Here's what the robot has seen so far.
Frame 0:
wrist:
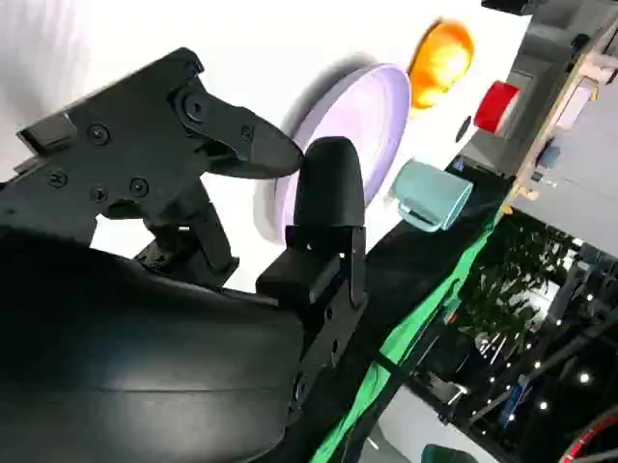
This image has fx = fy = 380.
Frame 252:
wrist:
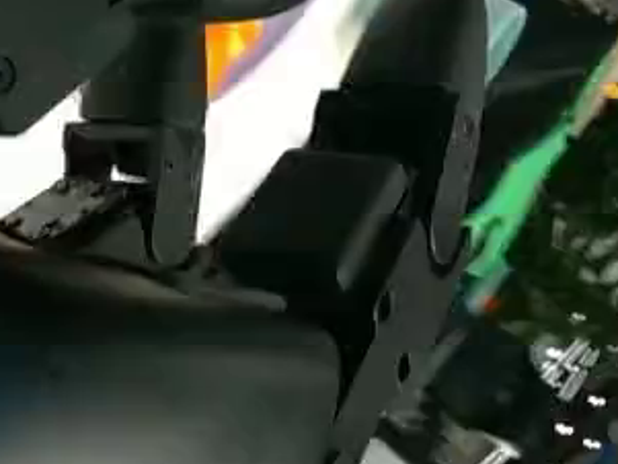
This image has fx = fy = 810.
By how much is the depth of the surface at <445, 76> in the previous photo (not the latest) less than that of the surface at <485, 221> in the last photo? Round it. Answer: 75 centimeters.
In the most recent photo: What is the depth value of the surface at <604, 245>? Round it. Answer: Roughly 475 centimeters.
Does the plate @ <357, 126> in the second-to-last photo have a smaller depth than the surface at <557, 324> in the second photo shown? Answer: Yes.
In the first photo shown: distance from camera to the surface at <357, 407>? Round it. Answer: Roughly 92 centimeters.
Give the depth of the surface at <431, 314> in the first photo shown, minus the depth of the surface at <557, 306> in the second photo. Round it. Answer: -375 centimeters.
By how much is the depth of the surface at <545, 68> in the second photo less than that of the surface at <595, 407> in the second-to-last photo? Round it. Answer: 330 centimeters.
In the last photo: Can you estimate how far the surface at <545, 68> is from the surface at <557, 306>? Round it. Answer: Roughly 400 centimeters.
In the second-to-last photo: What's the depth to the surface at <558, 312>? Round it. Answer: Roughly 463 centimeters.
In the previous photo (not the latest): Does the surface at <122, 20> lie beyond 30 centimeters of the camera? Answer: No.
